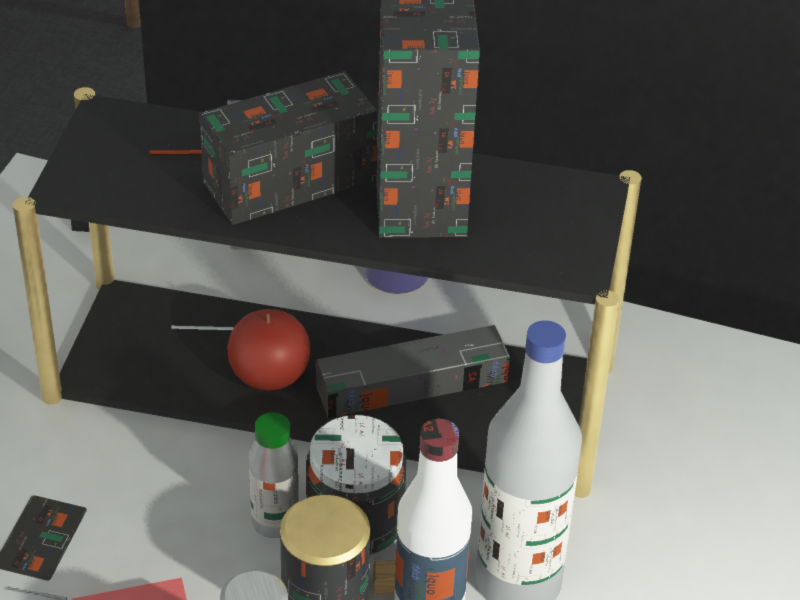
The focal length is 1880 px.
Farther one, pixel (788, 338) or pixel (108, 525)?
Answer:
pixel (788, 338)
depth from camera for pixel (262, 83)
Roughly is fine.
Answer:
233 centimetres
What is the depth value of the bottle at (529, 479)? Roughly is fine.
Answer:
150 centimetres
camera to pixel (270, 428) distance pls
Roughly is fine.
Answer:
160 centimetres
